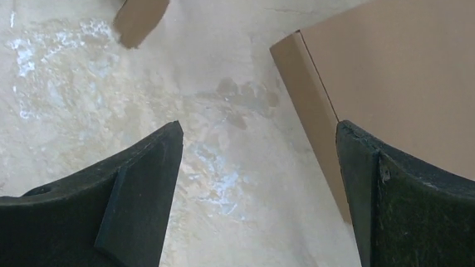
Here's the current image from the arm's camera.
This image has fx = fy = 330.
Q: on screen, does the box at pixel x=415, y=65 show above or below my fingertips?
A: In the image, the box at pixel x=415, y=65 is above the fingertips.
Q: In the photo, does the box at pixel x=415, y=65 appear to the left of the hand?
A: No.
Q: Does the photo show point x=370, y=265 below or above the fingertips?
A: In the photo, point x=370, y=265 is below the fingertips.
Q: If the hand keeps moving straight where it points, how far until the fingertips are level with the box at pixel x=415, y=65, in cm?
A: 11.2 centimeters along the approach axis.
